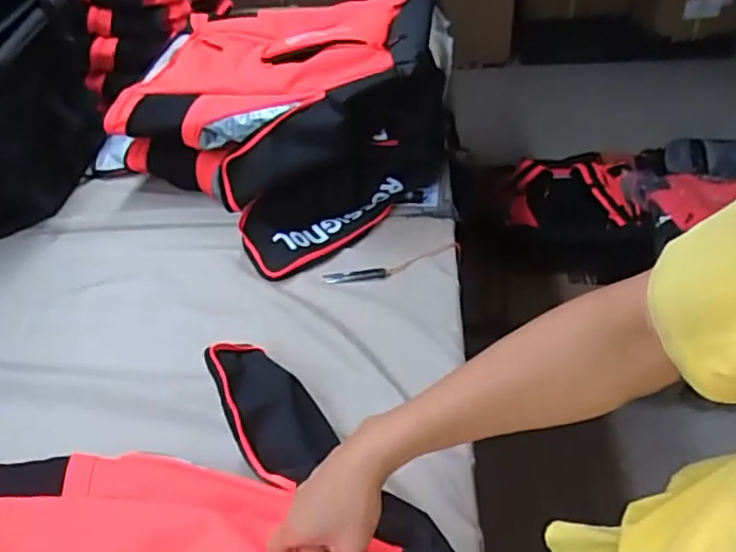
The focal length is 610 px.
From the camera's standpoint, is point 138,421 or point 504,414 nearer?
point 504,414

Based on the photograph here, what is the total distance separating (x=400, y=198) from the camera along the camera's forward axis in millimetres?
1107

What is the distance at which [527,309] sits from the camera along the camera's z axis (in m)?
1.804

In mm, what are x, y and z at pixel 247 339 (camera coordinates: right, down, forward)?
(-174, 93, 887)

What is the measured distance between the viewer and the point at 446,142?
3.910 feet

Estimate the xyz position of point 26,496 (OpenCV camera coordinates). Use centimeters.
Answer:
(-35.5, 23.0, 63.0)

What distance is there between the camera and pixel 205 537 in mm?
581

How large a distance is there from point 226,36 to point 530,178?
1.143m

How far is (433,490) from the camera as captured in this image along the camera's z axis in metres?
0.703

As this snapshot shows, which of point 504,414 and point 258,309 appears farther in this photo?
point 258,309

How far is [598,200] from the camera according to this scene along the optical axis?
1.808 meters

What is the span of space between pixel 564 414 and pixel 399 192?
0.678m

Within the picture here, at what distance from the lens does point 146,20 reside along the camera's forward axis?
1.344 m

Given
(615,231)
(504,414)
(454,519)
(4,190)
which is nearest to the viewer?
(504,414)

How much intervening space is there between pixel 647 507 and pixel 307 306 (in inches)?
21.86

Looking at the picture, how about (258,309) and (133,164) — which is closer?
(258,309)

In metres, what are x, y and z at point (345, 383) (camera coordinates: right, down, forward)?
(-0.031, 0.143, 0.818)

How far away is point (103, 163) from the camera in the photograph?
4.069 feet

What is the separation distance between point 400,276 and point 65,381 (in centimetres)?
50.8

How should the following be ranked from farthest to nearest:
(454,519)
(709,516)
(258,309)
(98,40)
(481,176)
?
(481,176), (98,40), (258,309), (454,519), (709,516)

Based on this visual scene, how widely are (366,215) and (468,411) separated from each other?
62.4 cm

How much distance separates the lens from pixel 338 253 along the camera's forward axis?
3.308 feet

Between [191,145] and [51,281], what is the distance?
1.079 feet
